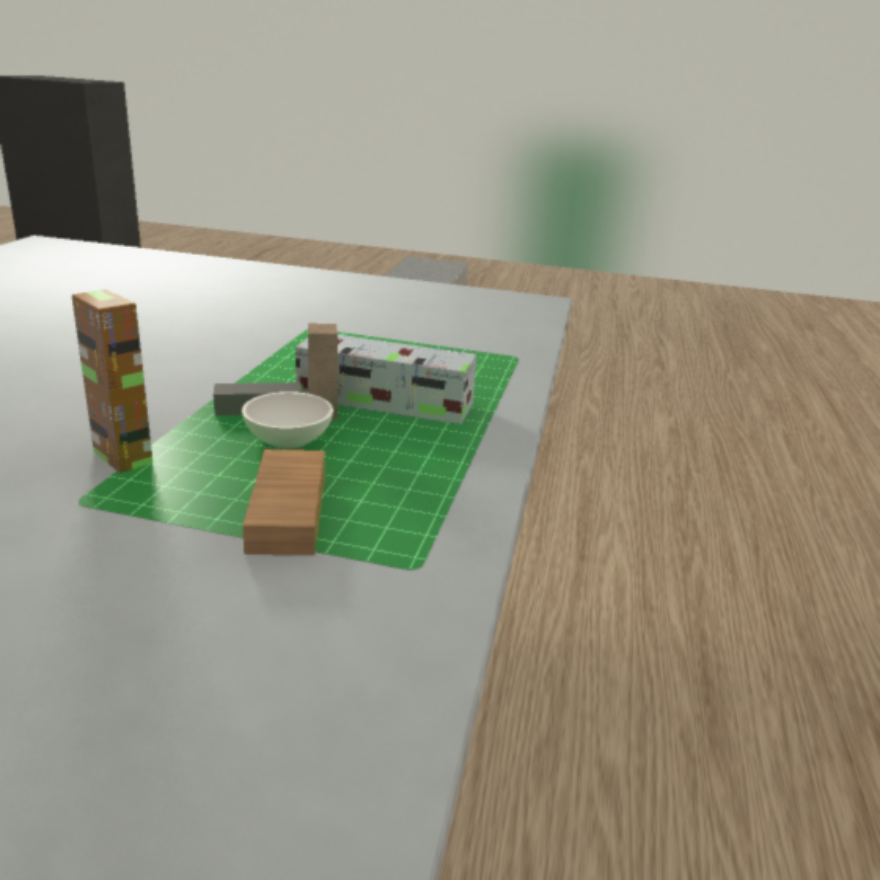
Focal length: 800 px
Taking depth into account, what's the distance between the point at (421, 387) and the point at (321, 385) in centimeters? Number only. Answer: 10.5
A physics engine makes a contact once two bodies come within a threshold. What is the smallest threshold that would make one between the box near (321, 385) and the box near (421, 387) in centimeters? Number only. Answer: 0.8
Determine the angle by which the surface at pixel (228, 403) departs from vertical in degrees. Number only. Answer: 1
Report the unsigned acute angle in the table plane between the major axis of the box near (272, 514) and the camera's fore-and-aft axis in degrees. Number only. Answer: 6
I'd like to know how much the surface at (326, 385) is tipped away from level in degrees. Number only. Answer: 90
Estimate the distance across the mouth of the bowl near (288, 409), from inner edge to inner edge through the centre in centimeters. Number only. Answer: 8.1
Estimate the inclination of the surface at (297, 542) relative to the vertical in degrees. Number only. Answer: 0
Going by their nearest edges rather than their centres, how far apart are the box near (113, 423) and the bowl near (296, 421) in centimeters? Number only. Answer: 8.7
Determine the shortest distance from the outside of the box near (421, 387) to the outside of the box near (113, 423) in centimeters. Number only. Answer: 19.3
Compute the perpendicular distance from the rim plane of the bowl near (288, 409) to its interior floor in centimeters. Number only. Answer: 2.5
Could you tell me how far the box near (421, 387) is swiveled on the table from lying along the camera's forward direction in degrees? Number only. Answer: 77
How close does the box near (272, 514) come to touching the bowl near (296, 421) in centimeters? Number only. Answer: 3.4
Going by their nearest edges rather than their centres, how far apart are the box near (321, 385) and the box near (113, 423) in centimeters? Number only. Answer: 16.8
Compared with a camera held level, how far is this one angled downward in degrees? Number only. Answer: 26
